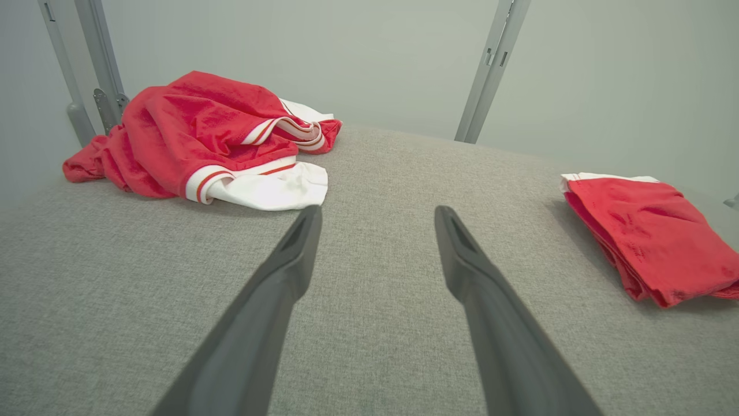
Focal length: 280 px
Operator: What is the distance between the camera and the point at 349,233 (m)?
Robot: 0.252 metres
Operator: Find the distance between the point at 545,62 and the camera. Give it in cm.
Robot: 71.9 centimetres
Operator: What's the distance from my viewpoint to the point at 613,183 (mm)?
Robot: 294 millimetres
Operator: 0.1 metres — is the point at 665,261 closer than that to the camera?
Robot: no
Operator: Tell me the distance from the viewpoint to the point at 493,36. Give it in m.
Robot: 0.687 metres
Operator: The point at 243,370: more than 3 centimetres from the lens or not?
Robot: yes
